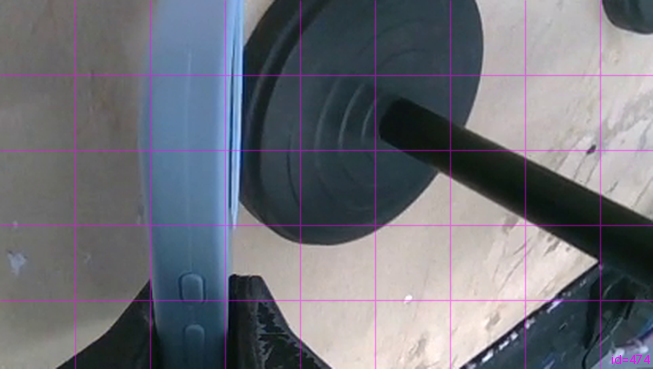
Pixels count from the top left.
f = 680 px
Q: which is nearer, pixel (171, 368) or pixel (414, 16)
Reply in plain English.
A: Pixel (171, 368) is nearer the lens.
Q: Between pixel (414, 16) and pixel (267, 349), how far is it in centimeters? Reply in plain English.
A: Somewhere around 15.3 cm.
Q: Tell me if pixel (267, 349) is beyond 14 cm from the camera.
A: No
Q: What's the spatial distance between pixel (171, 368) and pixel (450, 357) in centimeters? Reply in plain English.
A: Somewhere around 33.4 cm.
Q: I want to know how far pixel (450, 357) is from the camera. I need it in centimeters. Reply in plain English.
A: It's roughly 41.9 cm from the lens.
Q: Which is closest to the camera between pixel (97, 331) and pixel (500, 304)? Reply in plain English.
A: Pixel (97, 331), it seems.
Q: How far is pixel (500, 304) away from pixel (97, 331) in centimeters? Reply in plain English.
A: About 27.8 cm.
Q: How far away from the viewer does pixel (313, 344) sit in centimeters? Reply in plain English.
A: I'd estimate 31.3 cm.
